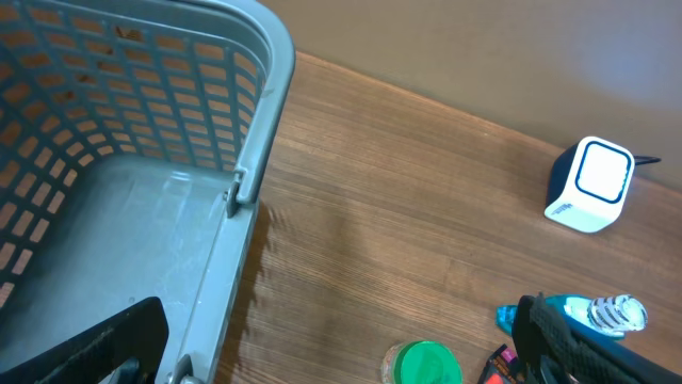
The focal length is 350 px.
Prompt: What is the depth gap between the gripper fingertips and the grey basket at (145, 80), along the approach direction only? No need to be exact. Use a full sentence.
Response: In the pointing direction, the distance still to close between the jaws and the grey basket at (145, 80) is 0.28 metres.

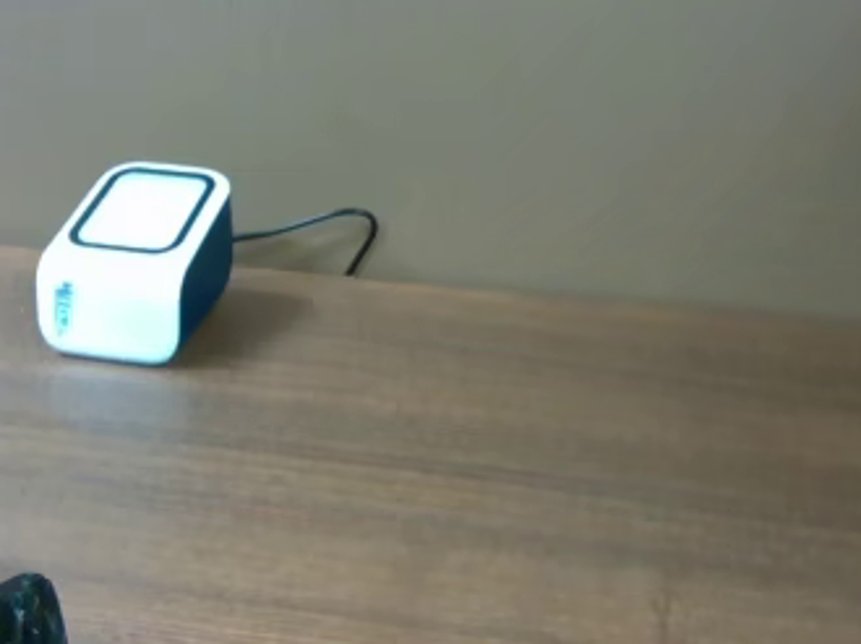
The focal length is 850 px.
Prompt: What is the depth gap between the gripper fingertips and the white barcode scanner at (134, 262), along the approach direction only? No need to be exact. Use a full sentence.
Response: In the pointing direction, the distance still to close between the jaws and the white barcode scanner at (134, 262) is 0.39 metres.

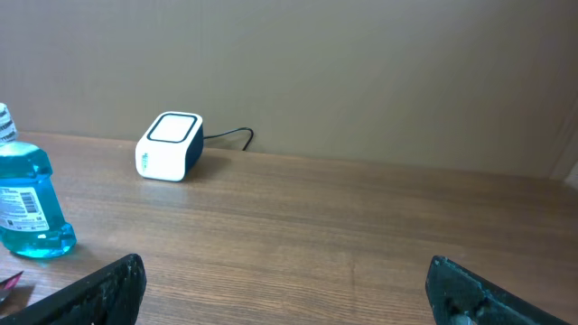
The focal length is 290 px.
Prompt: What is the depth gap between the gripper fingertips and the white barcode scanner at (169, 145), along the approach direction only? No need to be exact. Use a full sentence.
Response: In the pointing direction, the distance still to close between the jaws and the white barcode scanner at (169, 145) is 0.39 metres.

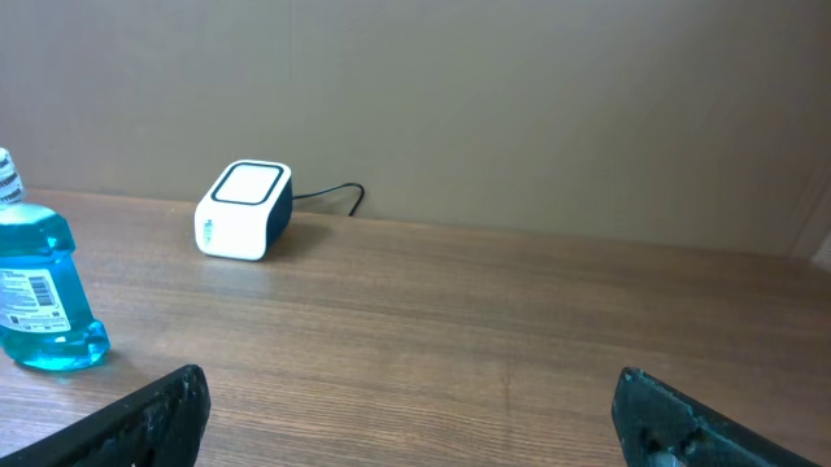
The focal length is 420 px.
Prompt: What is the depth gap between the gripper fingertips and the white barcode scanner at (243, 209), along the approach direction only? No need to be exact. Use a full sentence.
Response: In the pointing direction, the distance still to close between the jaws and the white barcode scanner at (243, 209) is 0.39 metres.

